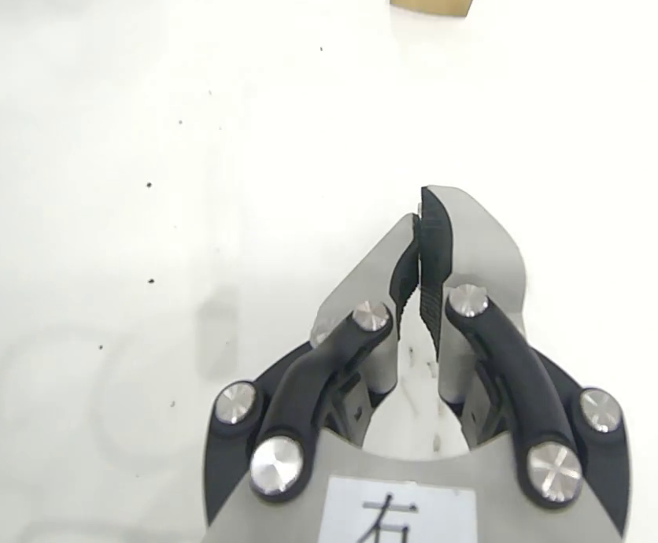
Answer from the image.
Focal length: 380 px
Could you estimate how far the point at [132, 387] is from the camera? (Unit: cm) 18.5 cm
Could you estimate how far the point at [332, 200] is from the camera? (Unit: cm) 18.4 cm
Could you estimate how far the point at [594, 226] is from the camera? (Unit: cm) 17.4 cm
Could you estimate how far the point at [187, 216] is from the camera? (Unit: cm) 18.9 cm
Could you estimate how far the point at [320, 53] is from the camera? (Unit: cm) 19.0 cm
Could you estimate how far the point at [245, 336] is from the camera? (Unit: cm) 18.2 cm
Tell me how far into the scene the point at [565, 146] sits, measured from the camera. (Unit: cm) 17.8 cm
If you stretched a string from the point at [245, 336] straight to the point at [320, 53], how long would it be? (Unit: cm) 14.7 cm
